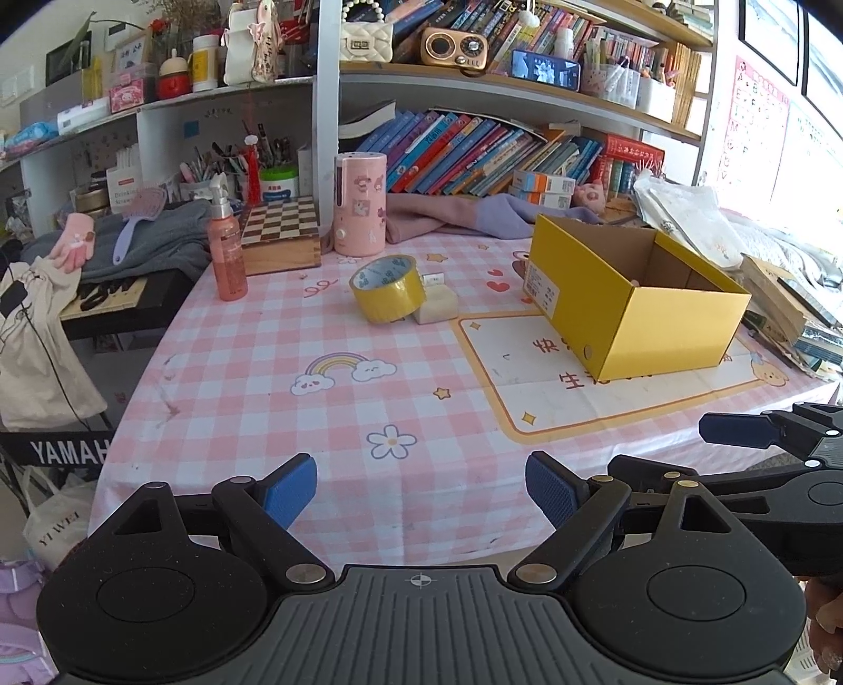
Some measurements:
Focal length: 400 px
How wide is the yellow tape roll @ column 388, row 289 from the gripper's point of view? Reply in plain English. Probably around 7.5 cm.
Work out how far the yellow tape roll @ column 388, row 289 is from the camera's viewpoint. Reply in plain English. It's 42.0 cm away.
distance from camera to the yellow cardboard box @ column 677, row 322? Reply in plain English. The camera is 36.9 cm from the yellow cardboard box @ column 677, row 322.
